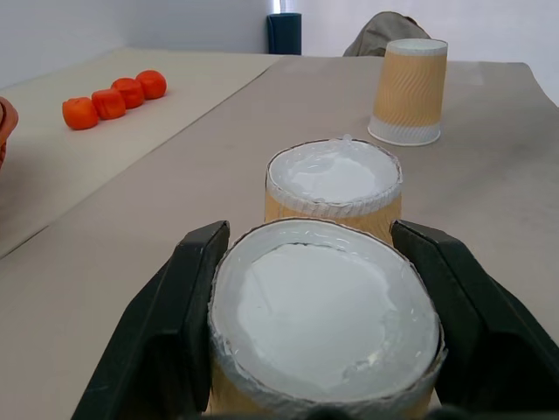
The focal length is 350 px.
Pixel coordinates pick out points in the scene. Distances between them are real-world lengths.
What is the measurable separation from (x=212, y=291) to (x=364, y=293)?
0.101 ft

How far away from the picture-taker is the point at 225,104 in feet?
1.54

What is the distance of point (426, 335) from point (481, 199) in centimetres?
24.4

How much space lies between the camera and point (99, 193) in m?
0.29

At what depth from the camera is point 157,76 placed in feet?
1.55

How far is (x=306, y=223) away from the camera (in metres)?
0.09

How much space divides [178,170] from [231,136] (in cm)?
8.6

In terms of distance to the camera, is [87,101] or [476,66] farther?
[476,66]

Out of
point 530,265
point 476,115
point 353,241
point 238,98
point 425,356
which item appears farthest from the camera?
point 238,98

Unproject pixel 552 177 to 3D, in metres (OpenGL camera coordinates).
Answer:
(0.232, 0.027, -0.287)

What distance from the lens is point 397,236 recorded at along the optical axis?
3.71 inches

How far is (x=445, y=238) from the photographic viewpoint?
0.08 metres

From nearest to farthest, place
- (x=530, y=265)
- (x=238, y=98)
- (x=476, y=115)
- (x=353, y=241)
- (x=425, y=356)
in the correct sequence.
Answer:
(x=425, y=356) → (x=353, y=241) → (x=530, y=265) → (x=476, y=115) → (x=238, y=98)

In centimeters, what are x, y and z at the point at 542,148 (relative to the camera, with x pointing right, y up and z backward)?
(25.6, 5.9, -32.9)

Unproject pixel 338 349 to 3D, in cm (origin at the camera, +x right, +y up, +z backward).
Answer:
(1.1, -2.6, -6.2)

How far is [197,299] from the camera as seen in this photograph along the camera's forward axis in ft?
0.21

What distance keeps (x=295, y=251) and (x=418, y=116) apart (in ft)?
0.97

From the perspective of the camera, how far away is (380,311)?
0.07m

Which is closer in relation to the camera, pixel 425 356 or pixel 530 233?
pixel 425 356

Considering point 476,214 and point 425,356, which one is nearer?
point 425,356

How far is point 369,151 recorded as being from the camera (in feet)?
0.43

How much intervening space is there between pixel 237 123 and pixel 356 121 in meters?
0.14

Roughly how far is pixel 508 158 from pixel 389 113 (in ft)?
0.38
